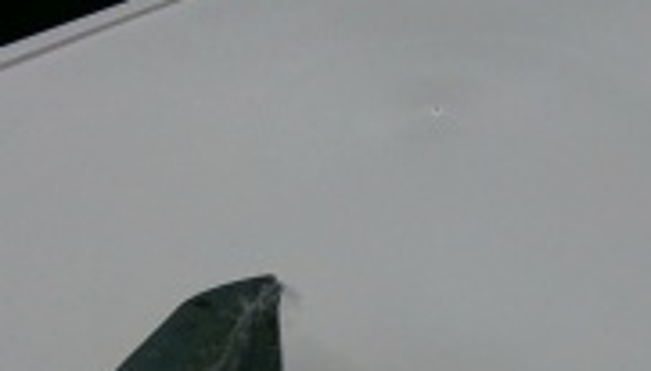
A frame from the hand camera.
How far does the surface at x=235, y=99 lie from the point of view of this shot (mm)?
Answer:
204 millimeters
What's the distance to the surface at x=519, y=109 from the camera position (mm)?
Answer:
183 millimeters
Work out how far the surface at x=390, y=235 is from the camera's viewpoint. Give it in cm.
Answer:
14.7 centimeters
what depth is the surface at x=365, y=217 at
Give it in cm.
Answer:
15.6 centimeters
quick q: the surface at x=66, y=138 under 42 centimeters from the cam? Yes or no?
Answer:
yes
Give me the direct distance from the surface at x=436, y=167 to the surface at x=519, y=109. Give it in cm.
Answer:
3.0 centimeters
